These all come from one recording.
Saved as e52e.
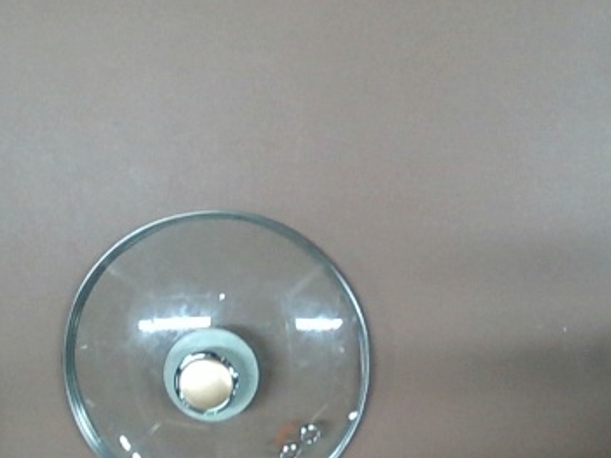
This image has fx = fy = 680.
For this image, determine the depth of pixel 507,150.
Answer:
~20.4 inches
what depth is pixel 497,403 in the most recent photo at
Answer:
~20.6 inches
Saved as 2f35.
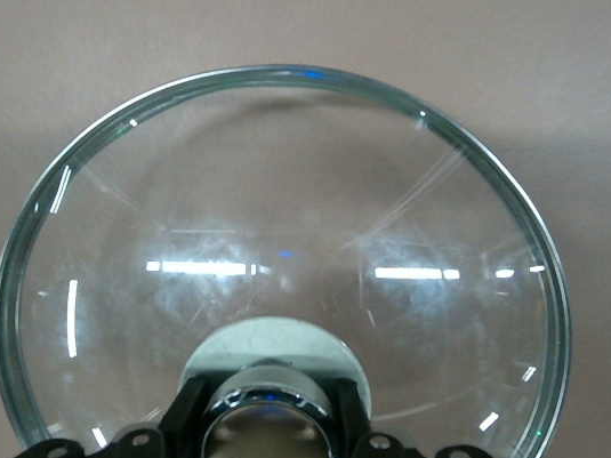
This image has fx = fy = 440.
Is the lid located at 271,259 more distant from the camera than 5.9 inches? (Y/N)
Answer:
Y
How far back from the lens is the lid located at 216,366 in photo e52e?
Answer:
~18.3 inches
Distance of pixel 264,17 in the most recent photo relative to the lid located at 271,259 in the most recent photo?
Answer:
~4.7 inches
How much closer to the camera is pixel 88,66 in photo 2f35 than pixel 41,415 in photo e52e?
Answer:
11.8 inches
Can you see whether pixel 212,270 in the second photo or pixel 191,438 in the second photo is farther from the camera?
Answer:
pixel 212,270 in the second photo
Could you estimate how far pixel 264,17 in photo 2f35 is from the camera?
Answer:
~8.6 inches
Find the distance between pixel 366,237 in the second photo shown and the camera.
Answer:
~9.3 inches
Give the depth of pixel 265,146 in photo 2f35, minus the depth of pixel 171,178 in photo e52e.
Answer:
-11.4 inches
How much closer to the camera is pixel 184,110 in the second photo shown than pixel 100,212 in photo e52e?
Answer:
11.8 inches
